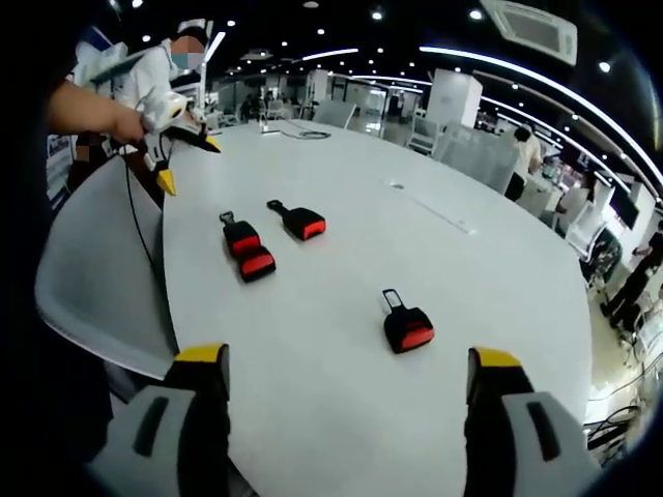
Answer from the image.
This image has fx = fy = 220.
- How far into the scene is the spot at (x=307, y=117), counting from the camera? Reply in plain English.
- The depth of the spot at (x=307, y=117) is 468.2 cm.
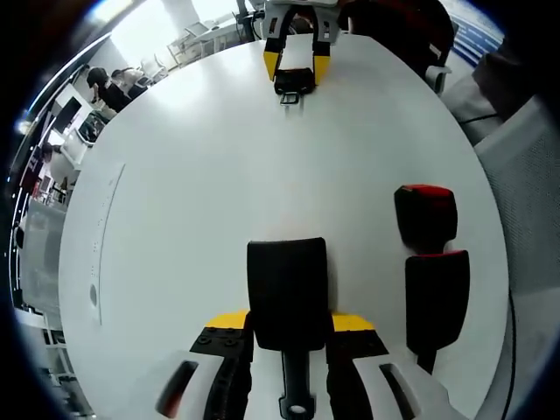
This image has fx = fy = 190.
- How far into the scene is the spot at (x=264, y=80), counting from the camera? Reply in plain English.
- The depth of the spot at (x=264, y=80) is 23.2 cm.
